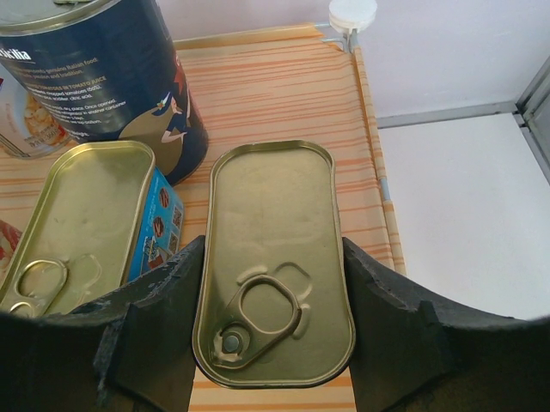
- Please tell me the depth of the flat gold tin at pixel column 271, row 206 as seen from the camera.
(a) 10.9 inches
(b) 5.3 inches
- b
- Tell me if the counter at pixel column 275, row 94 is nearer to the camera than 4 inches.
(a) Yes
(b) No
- b
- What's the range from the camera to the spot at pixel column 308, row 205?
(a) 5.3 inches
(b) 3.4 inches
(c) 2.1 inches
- a
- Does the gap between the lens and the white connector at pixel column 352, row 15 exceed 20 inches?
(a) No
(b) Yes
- a
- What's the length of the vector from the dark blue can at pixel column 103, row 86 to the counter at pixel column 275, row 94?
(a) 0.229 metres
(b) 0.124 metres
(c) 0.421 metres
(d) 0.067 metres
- b
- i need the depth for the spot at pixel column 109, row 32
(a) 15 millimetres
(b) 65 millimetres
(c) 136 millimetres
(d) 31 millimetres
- c
